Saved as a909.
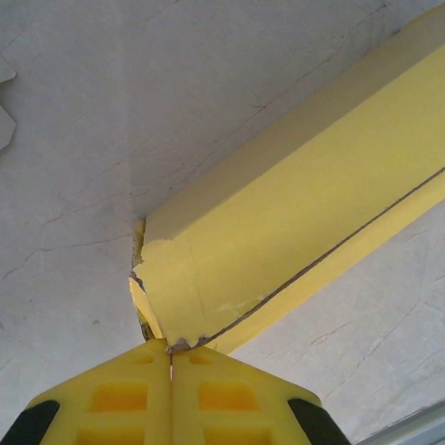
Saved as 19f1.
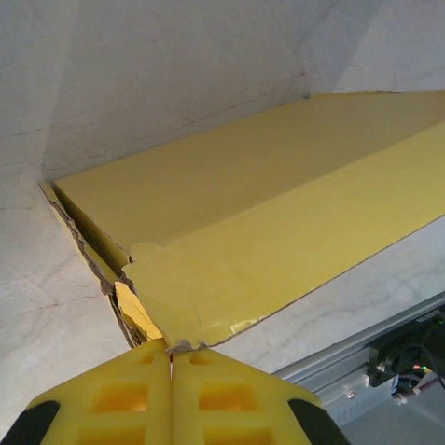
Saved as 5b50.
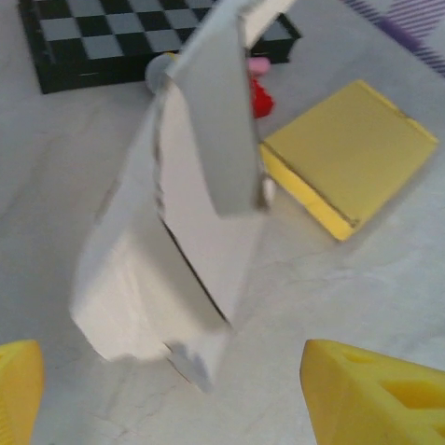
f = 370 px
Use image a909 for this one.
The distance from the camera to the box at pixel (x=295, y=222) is 4.0 in.
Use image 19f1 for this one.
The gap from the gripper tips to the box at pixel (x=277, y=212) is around 2.4 in.
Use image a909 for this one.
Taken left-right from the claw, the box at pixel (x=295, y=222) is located 1.3 in right.
